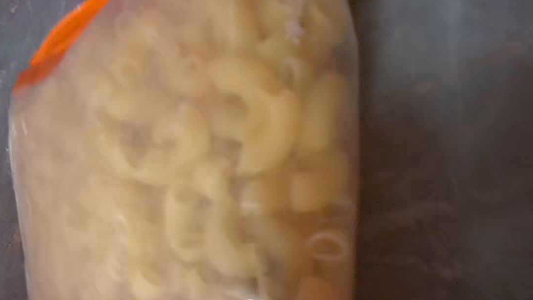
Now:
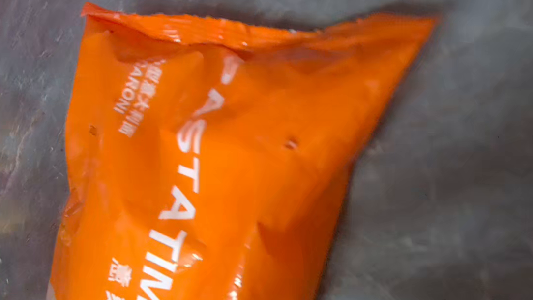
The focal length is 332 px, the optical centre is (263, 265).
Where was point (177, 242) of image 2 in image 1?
moved
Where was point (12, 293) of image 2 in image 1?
out of view
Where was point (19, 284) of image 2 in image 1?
out of view
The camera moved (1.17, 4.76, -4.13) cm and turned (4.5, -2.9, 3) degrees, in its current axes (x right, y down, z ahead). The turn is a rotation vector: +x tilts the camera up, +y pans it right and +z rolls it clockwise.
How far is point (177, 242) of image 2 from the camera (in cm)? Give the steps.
In image 1: it moved, so can't triangulate
Depth by eye ≈ 13.9 cm
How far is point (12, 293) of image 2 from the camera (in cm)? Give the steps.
In image 1: out of view, so can't triangulate
Depth by eye ≈ 36.0 cm
